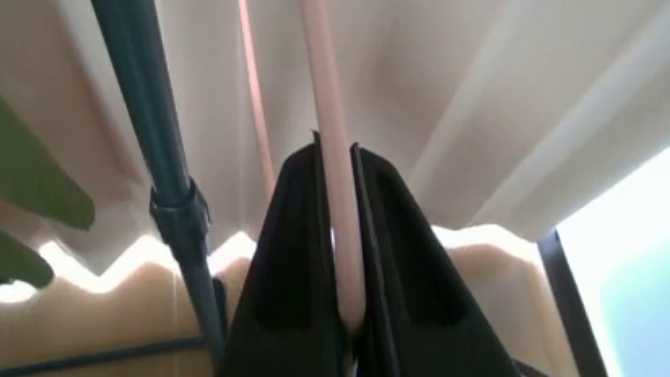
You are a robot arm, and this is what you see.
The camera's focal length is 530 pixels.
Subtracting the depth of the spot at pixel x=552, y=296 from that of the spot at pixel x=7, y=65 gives -70.6 cm.
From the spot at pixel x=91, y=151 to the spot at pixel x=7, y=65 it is 19.4 cm.
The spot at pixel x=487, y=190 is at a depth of 112.6 cm.
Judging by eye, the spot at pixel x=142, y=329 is 93.4 cm from the camera.
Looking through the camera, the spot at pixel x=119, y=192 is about 80.4 cm away.
